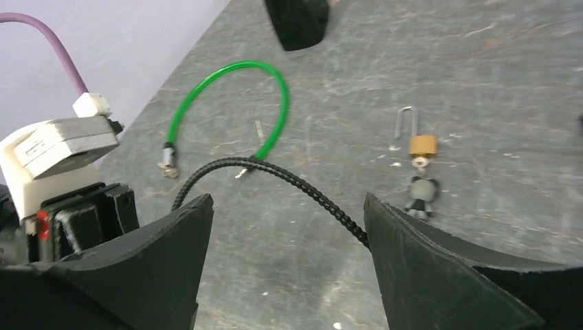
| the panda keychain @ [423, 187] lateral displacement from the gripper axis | Right by 15.2 centimeters |
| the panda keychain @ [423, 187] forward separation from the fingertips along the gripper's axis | 11.1 centimeters |
